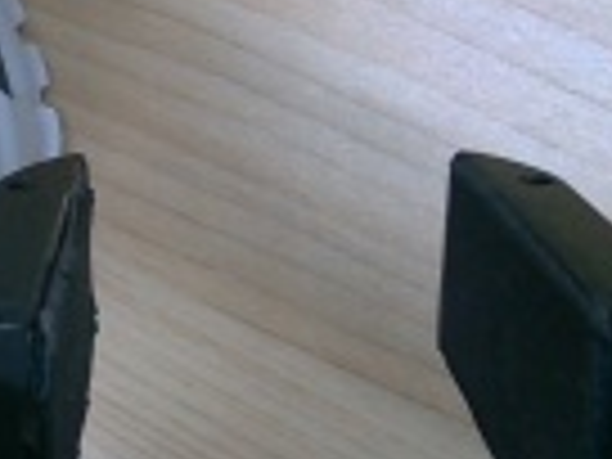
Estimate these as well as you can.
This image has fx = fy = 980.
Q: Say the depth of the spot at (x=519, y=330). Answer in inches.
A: about 3.6 inches
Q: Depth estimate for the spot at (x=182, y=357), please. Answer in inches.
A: about 6.9 inches
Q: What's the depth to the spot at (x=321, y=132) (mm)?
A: about 184 millimetres
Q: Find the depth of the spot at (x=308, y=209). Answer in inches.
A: about 7.1 inches
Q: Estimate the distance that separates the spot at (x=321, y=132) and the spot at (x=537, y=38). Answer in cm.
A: about 4.5 centimetres
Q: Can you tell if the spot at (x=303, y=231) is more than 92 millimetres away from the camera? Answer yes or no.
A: yes
